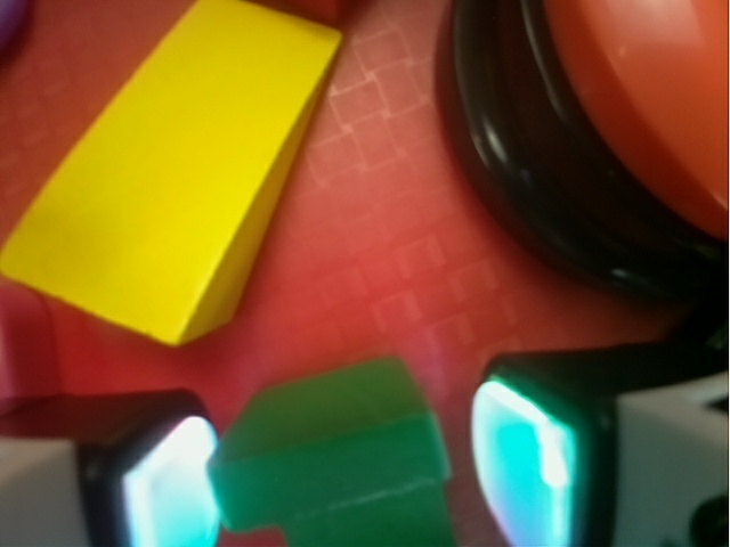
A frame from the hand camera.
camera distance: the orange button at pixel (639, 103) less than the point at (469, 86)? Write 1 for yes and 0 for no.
1
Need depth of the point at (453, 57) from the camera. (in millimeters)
65 mm.
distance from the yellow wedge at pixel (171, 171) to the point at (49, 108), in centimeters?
4.4 cm.
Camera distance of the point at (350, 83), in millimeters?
73 mm.
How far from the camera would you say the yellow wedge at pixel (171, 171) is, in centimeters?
5.6 cm.
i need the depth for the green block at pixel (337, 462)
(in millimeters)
46 mm.
